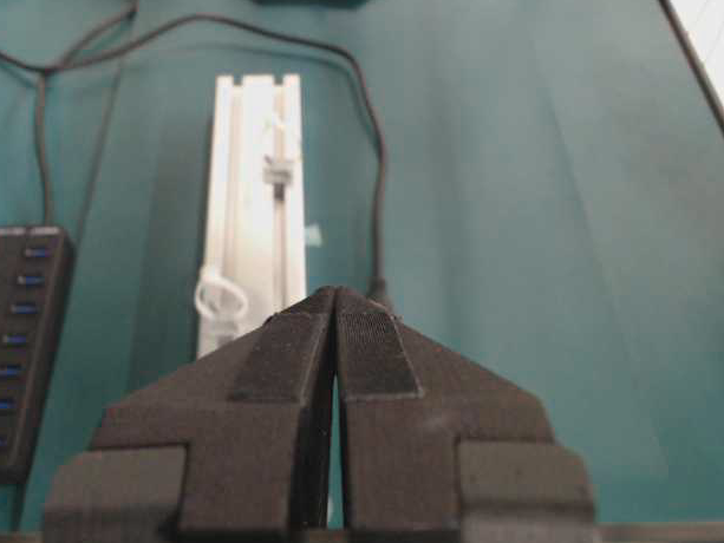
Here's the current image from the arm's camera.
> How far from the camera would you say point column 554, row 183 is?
Approximately 20.8 inches
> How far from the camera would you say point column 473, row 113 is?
Approximately 22.6 inches
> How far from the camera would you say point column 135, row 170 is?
Approximately 20.5 inches
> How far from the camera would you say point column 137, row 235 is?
Approximately 19.1 inches
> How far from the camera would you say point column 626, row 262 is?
Approximately 19.2 inches
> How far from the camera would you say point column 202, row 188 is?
Approximately 20.2 inches
